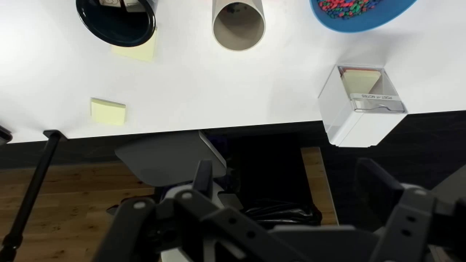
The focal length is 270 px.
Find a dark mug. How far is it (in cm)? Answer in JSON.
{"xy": [118, 20], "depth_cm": 42.9}
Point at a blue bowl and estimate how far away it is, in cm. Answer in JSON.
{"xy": [374, 16], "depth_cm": 43.1}
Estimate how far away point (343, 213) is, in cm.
336.3
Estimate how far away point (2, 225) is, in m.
2.292
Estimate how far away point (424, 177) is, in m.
2.683
